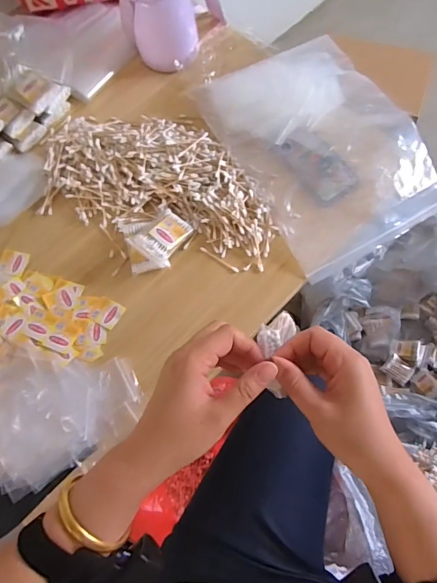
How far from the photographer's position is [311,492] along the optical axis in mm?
504

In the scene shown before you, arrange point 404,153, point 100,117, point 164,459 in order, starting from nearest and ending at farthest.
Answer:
point 164,459 → point 404,153 → point 100,117

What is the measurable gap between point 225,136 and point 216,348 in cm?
46.1

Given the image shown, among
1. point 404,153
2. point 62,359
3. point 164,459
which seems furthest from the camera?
point 404,153

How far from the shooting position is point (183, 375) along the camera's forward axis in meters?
0.327

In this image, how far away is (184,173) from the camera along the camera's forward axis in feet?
2.182

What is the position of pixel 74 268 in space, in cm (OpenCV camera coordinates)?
(-20.7, -3.1, 66.9)

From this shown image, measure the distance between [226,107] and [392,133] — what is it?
0.877 ft

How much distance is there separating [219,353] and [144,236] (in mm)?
333

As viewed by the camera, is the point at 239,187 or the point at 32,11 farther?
the point at 32,11

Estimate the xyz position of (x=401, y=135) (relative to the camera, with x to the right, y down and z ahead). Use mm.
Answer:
(295, -249, 678)

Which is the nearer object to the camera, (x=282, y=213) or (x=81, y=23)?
(x=282, y=213)

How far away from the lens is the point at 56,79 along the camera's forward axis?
0.722 meters

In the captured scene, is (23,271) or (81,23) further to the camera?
(81,23)

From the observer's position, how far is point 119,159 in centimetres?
68.8

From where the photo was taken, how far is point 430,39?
148.0cm

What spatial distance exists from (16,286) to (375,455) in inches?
21.69

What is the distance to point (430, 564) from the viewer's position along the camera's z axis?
27.5cm

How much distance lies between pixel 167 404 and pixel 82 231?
43.1 centimetres

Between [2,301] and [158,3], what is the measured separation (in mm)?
501

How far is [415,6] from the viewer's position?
1495mm

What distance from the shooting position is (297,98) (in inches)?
27.63

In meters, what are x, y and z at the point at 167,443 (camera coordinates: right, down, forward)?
(-0.036, 0.113, 0.318)
